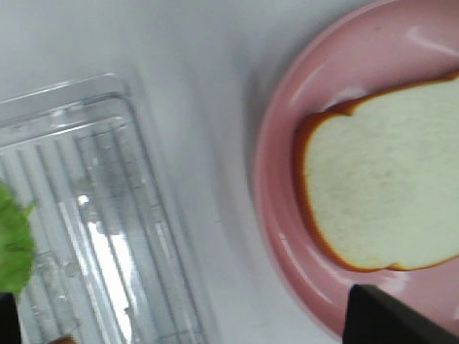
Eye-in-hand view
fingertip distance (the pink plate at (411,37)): 9.4 in.
